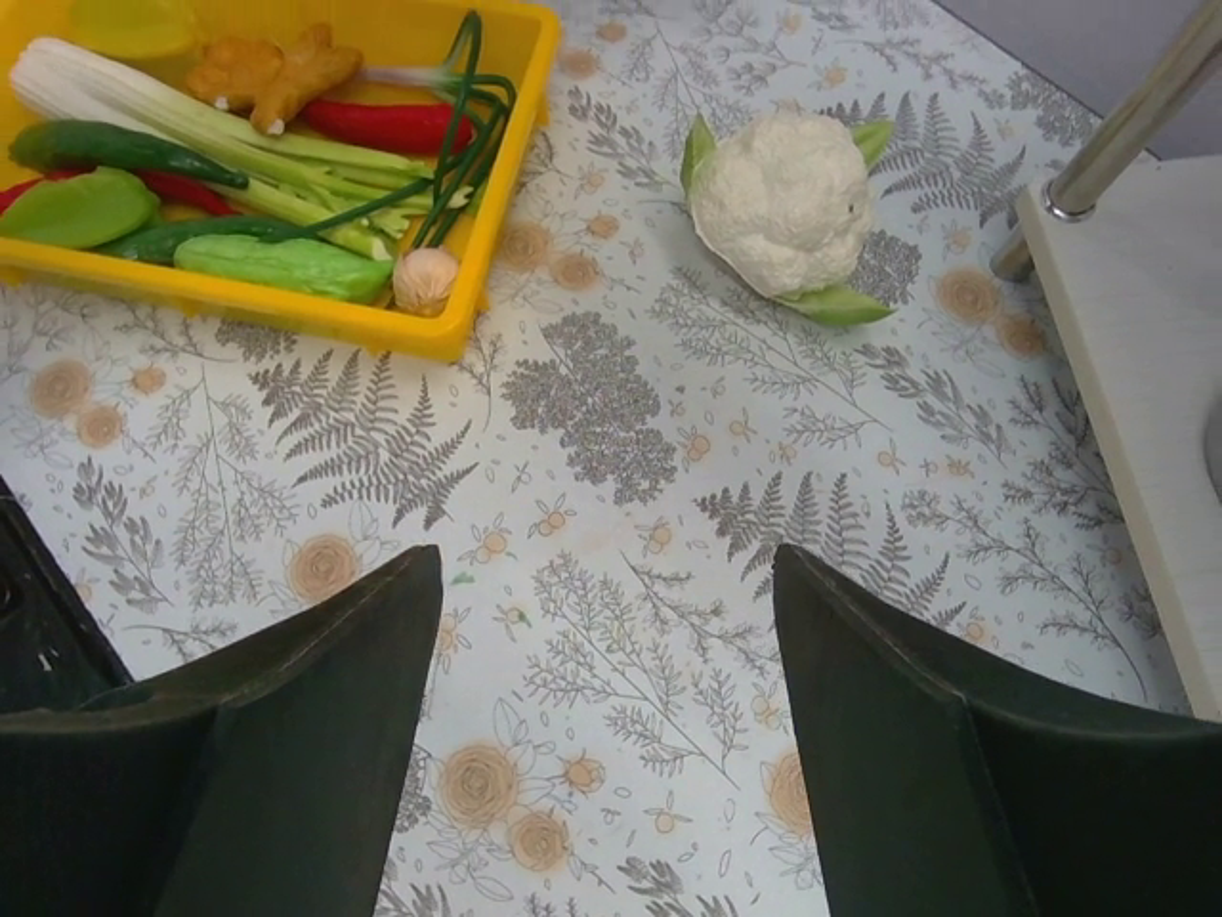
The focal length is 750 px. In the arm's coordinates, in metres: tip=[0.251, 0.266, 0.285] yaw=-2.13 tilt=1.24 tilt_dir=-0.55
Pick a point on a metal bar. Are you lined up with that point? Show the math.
Metal bar: at (1186, 65)
Where the gripper would land, going straight down: (623, 683)
Offset right in the picture ≈ 0.248 m
Offset up in the picture ≈ 0.246 m
Picture right, in the arm's axes = (cos(yaw), sin(yaw)) = (cos(-2.13), sin(-2.13)) = (-0.531, -0.848)
Picture up, in the arm's axes = (-sin(yaw), cos(yaw)) = (0.848, -0.531)
Move = offset right · picture right + offset up · picture up = 0.248 · (-0.531, -0.848) + 0.246 · (0.848, -0.531) = (0.077, -0.341) m
Target = tip + move = (0.251, 0.266) + (0.077, -0.341) = (0.328, -0.075) m
Length of the move = √(0.077² + (-0.341)²) = 0.350 m
Lined up (within 0.02 m)? 0.350 ≥ 0.02, so no
